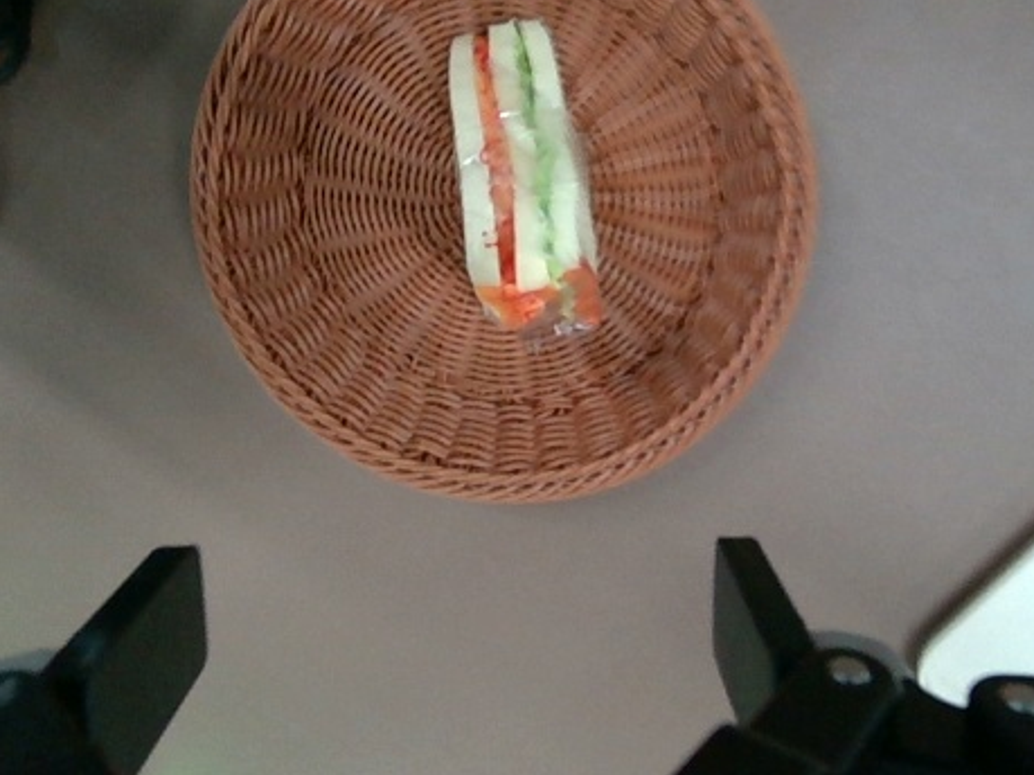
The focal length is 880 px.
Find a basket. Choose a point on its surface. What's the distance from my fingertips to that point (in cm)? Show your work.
Where the fingertips would meet: at (513, 543), depth: about 16.3 cm
Basket: at (336, 390), depth: about 44.7 cm
Ahead = object depth - fingertip depth = 44.7 - 16.3 = 28.4 cm
Right of the fingertips: about -11.1 cm
Down from the fingertips: about 1.3 cm
Total distance = sqrt(ahead^2 + right^2 + down^2) = sqrt(28.4^2 + (-11.1)^2 + 1.3^2) = 30.5 cm
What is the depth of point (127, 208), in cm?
48.0
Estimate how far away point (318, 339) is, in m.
0.45
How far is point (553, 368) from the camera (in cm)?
46.3
